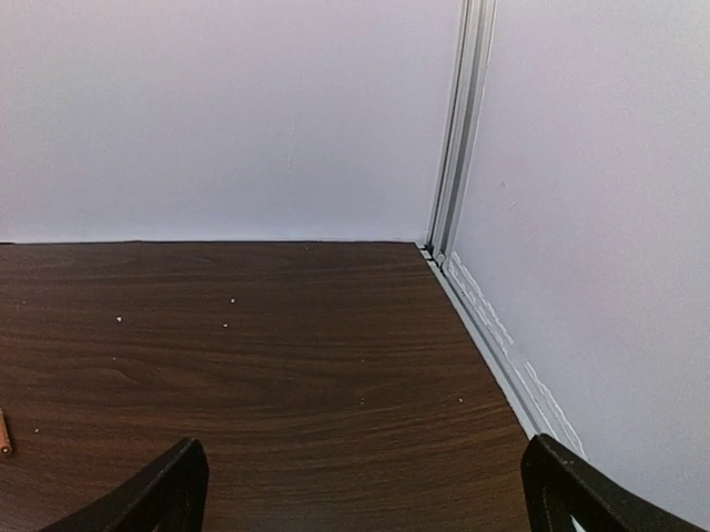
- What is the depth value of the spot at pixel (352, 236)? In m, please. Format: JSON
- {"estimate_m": 0.514}
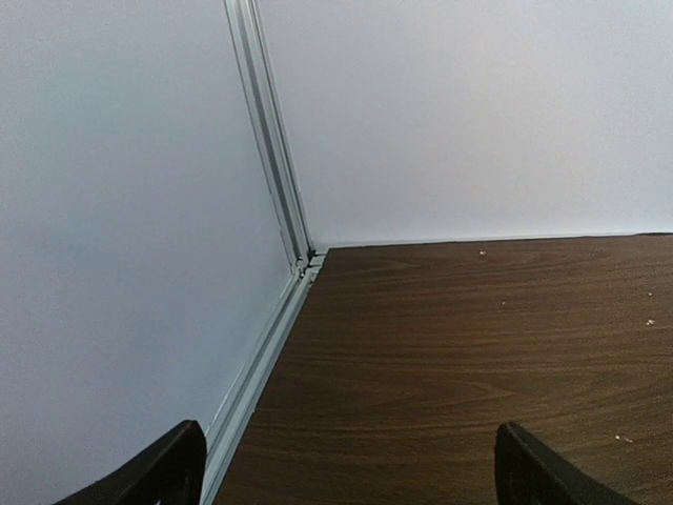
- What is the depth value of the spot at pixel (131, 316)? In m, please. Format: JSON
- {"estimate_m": 0.221}
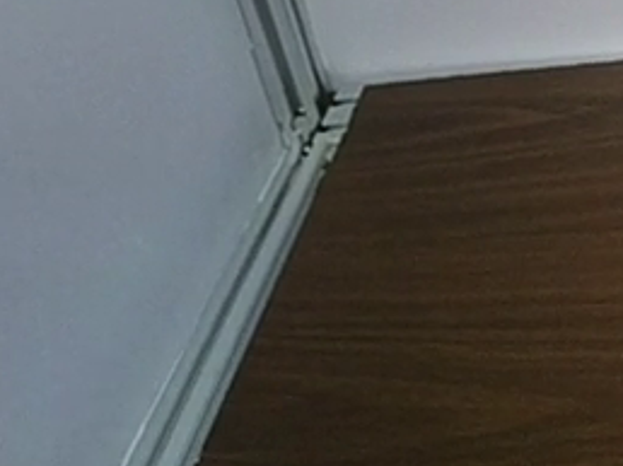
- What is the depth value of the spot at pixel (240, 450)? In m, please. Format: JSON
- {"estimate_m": 0.291}
